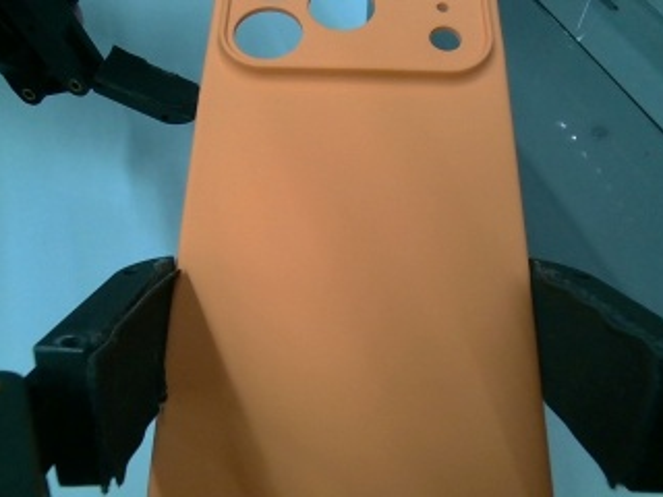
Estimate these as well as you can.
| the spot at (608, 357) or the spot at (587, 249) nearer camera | spot at (608, 357) |
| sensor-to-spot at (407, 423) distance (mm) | 77 |
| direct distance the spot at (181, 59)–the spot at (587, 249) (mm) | 234 |
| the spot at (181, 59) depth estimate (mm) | 257 |
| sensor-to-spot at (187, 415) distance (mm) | 77 |
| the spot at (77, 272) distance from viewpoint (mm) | 199 |
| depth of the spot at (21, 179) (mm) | 223 |
